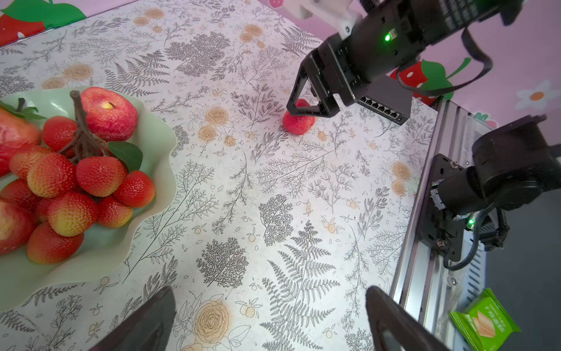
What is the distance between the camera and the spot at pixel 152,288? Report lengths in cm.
The depth is 22.5 cm.
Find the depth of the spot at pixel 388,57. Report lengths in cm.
About 18.4 cm from the camera.
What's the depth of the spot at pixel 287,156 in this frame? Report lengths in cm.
Maybe 33.4 cm.
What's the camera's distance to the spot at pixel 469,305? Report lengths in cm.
Roughly 27.4 cm.
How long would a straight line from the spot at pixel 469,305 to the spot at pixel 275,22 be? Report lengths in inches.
approx 25.8 in
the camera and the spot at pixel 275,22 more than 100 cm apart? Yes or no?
No.
